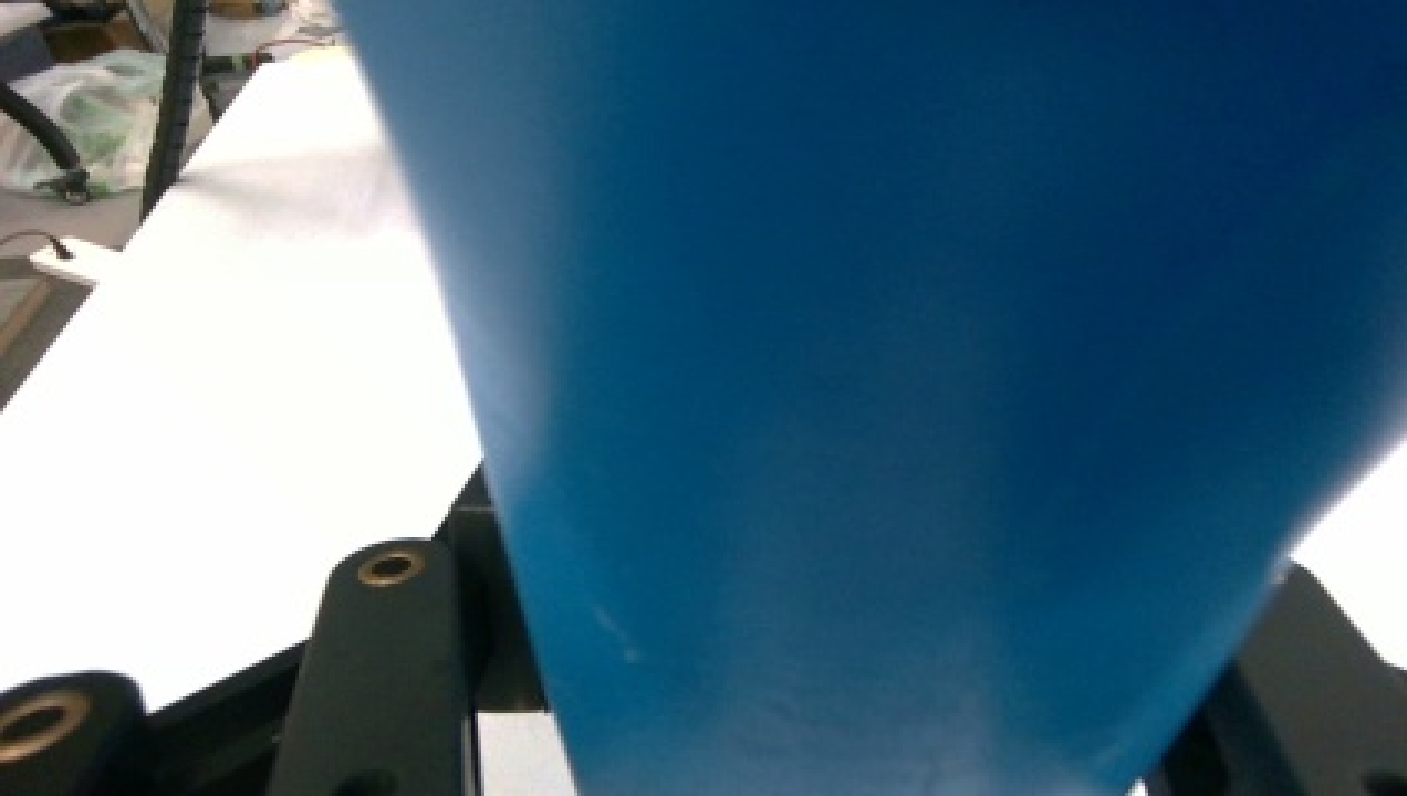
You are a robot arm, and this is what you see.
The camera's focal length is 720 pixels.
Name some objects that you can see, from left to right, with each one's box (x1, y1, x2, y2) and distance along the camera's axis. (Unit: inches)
- clear plastic bag: [0, 50, 209, 196], 64.2 in
- white power strip: [30, 239, 119, 289], 55.1 in

